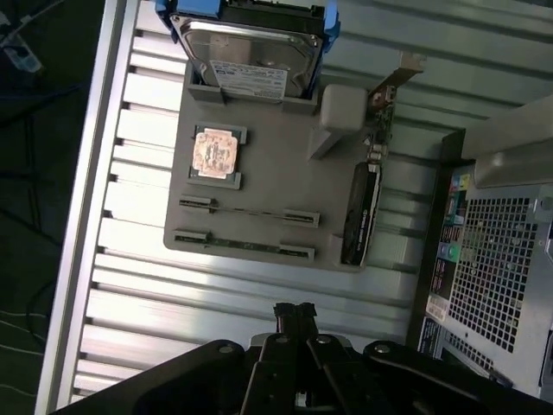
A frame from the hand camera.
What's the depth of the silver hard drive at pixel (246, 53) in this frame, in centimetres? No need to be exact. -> approx. 24 centimetres
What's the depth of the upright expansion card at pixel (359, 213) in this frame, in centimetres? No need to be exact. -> approx. 29 centimetres
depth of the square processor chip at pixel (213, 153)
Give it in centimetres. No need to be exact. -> approx. 35 centimetres
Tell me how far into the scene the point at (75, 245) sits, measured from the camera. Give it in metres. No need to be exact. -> approx. 0.37 metres
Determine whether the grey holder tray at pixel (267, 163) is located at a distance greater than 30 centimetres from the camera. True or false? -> true
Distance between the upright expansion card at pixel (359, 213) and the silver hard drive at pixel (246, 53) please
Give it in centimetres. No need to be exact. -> approx. 16 centimetres
